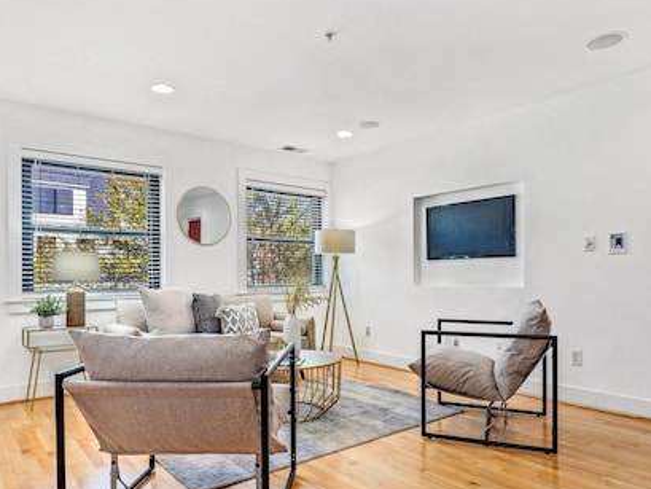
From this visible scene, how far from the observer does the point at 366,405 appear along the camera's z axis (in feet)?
12.0

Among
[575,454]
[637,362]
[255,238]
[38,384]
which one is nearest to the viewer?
[575,454]

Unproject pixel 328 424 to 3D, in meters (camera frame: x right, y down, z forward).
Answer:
(0.02, 1.20, 3.19)

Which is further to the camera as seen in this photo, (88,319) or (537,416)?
(88,319)

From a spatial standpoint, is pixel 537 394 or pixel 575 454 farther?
pixel 537 394

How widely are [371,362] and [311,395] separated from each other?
1726 mm

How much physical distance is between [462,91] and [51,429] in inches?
147

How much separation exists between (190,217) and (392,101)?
2251 mm

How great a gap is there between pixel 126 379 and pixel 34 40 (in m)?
2.29

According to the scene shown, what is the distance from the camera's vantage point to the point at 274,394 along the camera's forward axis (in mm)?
1998

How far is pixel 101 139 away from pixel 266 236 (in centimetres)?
192

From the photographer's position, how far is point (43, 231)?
4.13m

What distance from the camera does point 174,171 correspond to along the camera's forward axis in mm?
4833

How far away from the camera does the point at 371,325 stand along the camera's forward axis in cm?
544

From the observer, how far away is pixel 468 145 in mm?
4571

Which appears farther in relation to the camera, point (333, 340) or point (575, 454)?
point (333, 340)

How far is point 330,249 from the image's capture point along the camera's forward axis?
527 cm

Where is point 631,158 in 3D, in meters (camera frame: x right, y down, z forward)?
(2.12, -0.59, 3.46)

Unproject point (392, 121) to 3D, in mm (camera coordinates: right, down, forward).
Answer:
(602, -1091, 4518)

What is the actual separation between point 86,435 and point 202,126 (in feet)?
9.30

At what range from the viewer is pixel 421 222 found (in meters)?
5.06

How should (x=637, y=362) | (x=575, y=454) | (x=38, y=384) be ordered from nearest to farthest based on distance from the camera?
1. (x=575, y=454)
2. (x=637, y=362)
3. (x=38, y=384)

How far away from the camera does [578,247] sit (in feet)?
12.2
